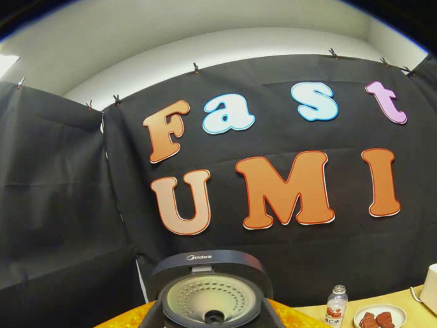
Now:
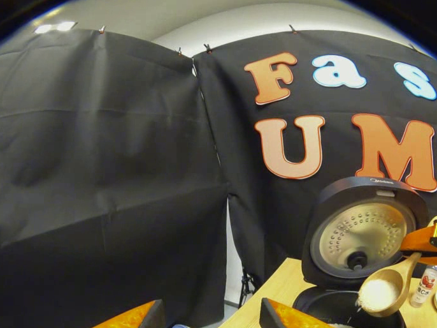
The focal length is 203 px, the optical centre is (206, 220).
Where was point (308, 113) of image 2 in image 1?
[195, 168]
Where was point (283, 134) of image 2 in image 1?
[175, 192]
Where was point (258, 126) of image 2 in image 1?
[153, 185]
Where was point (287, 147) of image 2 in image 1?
[179, 205]
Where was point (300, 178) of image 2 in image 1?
[194, 234]
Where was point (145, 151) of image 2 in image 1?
[48, 222]
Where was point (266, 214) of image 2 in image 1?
hidden
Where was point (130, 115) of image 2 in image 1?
[34, 187]
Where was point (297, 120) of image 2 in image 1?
[186, 177]
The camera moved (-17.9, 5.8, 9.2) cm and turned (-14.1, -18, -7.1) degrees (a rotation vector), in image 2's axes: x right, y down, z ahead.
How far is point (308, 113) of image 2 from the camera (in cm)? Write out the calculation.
Same point in image 1: (195, 168)
Lens distortion: too large to triangulate
Estimated depth ≈ 69.6 cm
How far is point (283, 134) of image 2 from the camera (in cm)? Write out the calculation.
Same point in image 1: (175, 192)
Lens distortion: too large to triangulate
Estimated depth ≈ 82.8 cm
